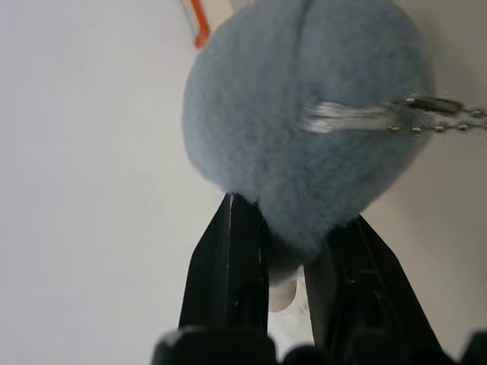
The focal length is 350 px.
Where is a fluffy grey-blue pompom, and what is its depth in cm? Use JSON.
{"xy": [307, 100], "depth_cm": 6.7}
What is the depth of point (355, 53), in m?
0.064
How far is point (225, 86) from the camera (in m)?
0.075
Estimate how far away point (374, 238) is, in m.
0.067
